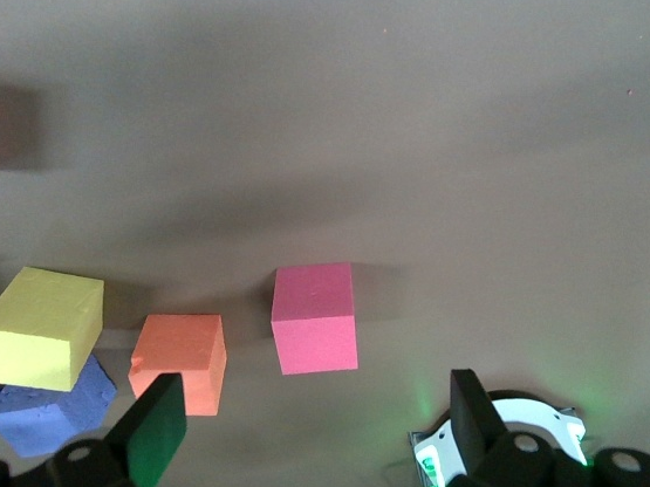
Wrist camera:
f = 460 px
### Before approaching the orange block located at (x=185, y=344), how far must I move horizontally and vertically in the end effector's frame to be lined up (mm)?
Left 119mm / down 71mm.

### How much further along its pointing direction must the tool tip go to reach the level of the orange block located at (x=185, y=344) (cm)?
19.5cm.

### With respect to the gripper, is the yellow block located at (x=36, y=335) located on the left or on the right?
Left.

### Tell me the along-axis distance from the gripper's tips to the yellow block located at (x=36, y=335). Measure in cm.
14.7cm.

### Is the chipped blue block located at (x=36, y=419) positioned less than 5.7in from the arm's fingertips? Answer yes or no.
No.

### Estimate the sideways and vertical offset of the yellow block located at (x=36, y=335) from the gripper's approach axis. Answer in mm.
Left 205mm / down 44mm.

